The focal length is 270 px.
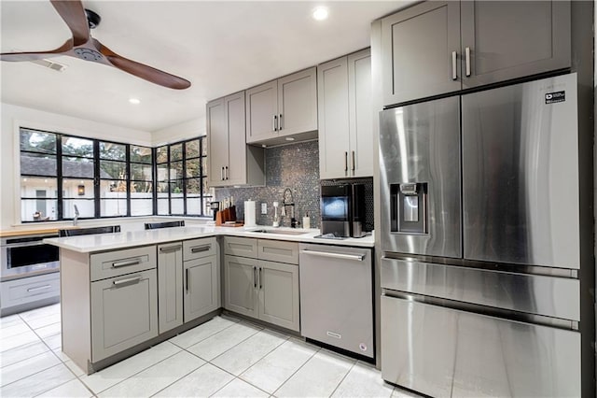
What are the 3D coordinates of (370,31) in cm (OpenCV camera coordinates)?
(56, -129, 205)

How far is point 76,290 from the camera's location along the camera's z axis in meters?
2.06

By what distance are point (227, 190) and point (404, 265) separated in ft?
9.25

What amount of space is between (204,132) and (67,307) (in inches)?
116

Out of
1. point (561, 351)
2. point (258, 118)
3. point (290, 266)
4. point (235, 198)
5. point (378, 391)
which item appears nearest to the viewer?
point (561, 351)

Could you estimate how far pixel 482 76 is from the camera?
1.56 m

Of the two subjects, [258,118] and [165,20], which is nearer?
[165,20]

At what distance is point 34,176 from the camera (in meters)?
3.94

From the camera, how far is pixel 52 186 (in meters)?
4.16

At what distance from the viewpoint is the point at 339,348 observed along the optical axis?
2.20 meters

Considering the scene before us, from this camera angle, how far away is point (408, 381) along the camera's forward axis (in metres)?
1.75

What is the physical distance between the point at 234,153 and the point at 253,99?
2.24 feet

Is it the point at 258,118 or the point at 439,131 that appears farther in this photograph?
the point at 258,118

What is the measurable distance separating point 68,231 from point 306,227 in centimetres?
234

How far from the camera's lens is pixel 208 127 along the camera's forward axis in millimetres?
3564

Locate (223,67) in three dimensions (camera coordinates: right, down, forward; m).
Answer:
(-0.75, -1.30, 2.65)

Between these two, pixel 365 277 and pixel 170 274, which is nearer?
pixel 365 277

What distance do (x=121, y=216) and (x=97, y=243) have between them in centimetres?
340

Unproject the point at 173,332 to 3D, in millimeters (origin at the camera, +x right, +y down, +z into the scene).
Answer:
(-1173, 1252, 2518)

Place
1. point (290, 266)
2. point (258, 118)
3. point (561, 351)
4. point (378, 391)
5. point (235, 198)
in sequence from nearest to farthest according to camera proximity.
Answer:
point (561, 351), point (378, 391), point (290, 266), point (258, 118), point (235, 198)

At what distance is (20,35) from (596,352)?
4232 millimetres

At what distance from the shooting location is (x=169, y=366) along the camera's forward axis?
2.05m

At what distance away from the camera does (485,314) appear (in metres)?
1.53
